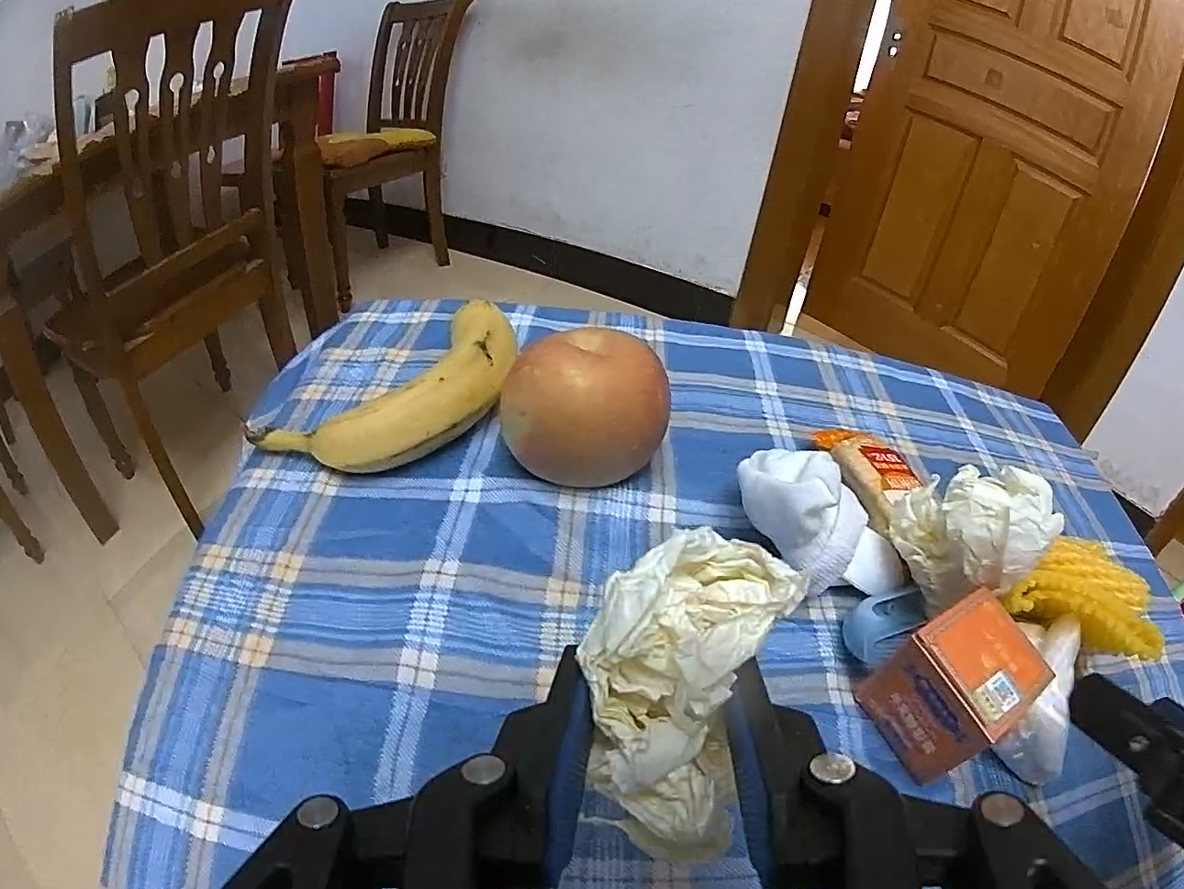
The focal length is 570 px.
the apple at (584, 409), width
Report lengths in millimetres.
The apple at (584, 409): about 69 mm.
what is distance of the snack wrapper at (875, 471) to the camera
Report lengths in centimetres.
Somewhere near 26 cm.
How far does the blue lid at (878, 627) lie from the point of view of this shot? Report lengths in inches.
8 in.
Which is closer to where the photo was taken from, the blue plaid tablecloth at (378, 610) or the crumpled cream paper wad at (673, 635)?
The crumpled cream paper wad.
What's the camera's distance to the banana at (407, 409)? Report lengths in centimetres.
Depth: 22 cm.
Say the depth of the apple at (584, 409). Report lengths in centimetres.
It's roughly 20 cm from the lens.
